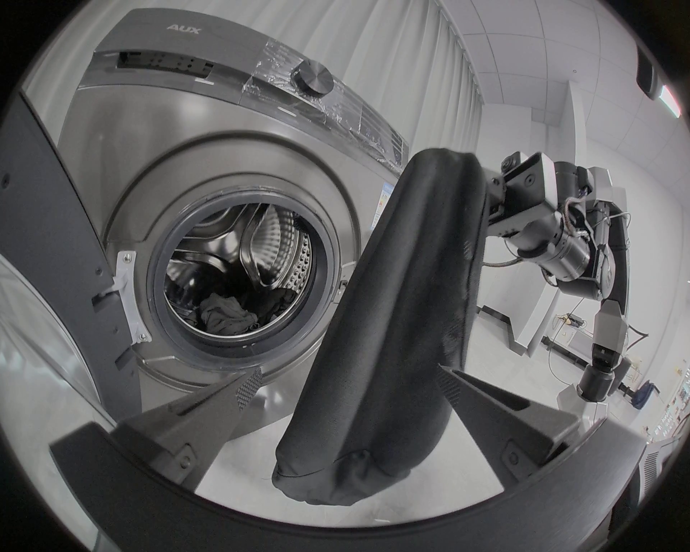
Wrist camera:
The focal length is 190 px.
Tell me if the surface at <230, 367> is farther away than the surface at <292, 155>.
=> Yep
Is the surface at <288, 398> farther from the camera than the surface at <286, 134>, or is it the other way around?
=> The surface at <288, 398> is deeper.
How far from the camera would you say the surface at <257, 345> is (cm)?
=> It's roughly 37.1 centimeters from the lens.
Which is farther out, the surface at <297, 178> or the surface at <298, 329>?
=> The surface at <298, 329> is the farther one.
